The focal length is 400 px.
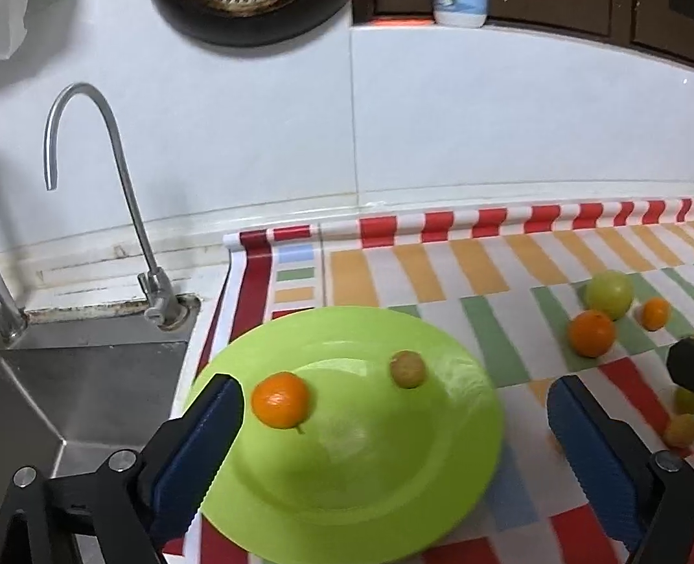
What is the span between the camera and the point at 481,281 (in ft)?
1.288

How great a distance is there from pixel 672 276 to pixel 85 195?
73.0cm

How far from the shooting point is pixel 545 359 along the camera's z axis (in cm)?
29.6

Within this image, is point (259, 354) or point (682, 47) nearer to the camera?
point (259, 354)

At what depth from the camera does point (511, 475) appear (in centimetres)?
21.9

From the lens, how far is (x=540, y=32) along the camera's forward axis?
1.216 ft

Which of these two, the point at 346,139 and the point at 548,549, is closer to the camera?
the point at 548,549

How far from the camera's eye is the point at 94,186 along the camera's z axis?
408mm

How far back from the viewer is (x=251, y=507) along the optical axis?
20.7 cm

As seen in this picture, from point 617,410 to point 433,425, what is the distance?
0.146 m

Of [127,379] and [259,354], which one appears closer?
[259,354]

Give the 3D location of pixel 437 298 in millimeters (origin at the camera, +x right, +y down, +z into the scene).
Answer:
(87, 16, 377)

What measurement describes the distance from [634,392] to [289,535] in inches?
10.80

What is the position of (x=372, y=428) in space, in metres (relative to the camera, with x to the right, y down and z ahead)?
(0.016, 0.101, 0.260)

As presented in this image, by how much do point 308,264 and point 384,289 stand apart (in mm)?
99

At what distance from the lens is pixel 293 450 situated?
0.818ft

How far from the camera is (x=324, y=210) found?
45.5cm
